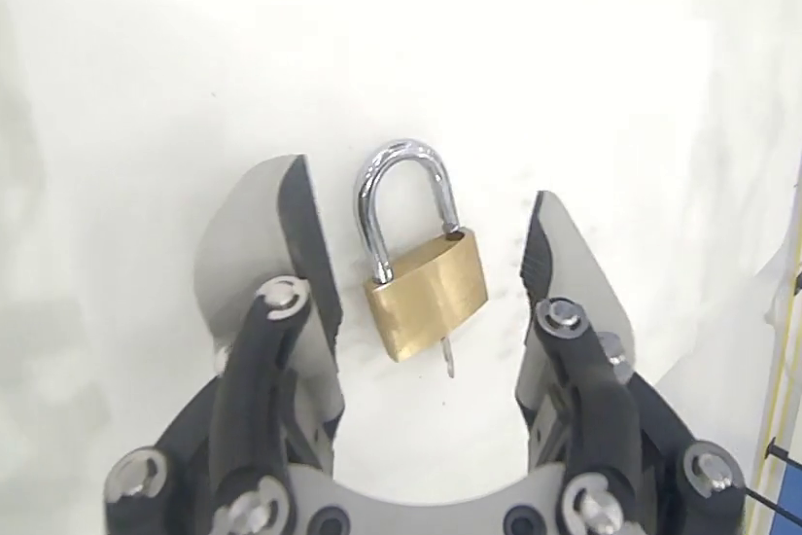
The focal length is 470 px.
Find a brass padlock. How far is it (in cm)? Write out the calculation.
Location: (421, 294)
Edge pixels: (391, 142), (438, 341)
Span in pixels = √((438 - 391)² + (341 - 142)²) = 204 px
Physical span ≈ 7.3 cm
Distance from the camera = focal length × physical span / span in pixels = 470 × 7.3 / 204 = 16.8 cm
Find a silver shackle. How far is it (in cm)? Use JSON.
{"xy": [395, 152], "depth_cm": 15.2}
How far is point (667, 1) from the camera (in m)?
0.231
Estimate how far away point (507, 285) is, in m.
0.210
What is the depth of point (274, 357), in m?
0.075
